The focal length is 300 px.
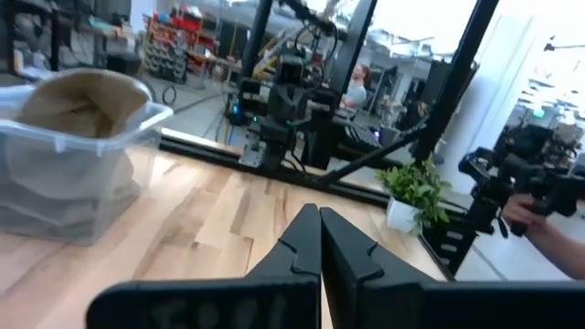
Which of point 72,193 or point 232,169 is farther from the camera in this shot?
point 232,169

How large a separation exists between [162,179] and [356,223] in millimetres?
388

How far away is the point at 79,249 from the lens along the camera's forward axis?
35.4cm

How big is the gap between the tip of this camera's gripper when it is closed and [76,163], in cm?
34.7

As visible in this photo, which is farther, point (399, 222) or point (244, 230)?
point (399, 222)

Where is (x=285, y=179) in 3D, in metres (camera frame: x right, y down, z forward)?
(-0.022, 0.028, 0.691)

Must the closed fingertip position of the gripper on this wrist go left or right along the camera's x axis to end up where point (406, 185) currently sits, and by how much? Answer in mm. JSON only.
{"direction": "right", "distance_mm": 232}

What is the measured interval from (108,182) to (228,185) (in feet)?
0.796

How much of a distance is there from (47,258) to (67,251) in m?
0.019

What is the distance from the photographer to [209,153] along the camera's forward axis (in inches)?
26.90

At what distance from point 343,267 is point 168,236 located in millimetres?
402

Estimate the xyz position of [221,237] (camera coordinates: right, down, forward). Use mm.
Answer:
(-112, 106, 450)

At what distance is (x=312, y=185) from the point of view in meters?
0.698

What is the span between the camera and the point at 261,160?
675 millimetres

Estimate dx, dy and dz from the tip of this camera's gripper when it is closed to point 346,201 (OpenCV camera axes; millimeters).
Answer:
(110, 60, 579)

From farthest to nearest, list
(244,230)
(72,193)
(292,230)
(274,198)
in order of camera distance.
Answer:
1. (274,198)
2. (244,230)
3. (72,193)
4. (292,230)

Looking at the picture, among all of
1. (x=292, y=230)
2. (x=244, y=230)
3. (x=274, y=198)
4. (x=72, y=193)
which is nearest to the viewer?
(x=292, y=230)

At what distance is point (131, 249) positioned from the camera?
377 millimetres

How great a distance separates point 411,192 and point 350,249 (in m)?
0.609

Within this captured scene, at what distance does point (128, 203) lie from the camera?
17.57 inches

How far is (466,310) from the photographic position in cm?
3.7

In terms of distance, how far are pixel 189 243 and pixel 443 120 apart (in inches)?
24.14

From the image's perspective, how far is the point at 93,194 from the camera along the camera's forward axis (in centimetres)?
36.0

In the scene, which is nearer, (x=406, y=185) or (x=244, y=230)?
(x=244, y=230)

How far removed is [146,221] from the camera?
17.00 inches

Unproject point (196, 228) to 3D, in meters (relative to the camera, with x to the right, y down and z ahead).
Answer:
(-0.151, 0.093, 0.451)

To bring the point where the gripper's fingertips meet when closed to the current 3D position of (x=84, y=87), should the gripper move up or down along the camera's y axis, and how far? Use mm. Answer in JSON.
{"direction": "up", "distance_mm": 129}
